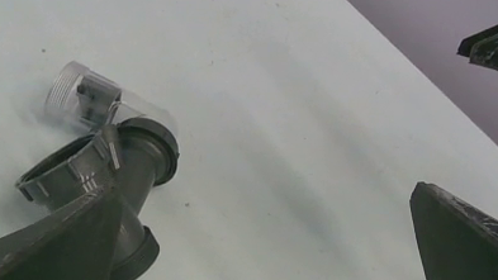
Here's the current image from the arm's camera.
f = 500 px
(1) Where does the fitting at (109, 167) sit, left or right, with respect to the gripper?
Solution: Confirmed: left.
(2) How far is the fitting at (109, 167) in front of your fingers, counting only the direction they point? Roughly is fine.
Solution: About 130 millimeters.
